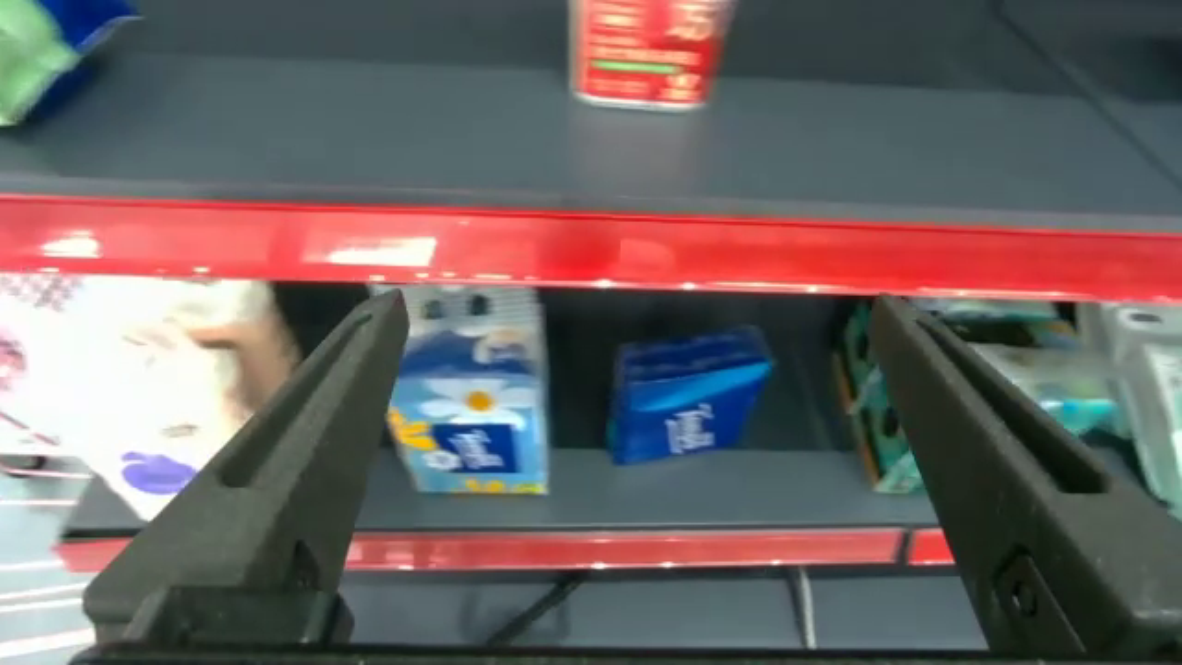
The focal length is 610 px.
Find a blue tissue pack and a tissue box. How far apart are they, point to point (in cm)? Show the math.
Blue tissue pack: at (687, 379), depth: about 56.1 cm
Tissue box: at (466, 416), depth: about 52.1 cm
Gap in the image plane: about 19.7 cm
Depth gap = 56.1 - 52.1 = 4.0 cm
Total distance = sqrt(gap in the image plane^2 + depth gap^2) = sqrt(19.7^2 + 4.0^2) = 20.1 cm
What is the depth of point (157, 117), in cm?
34.4
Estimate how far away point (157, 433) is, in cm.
50.7
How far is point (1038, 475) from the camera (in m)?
0.081
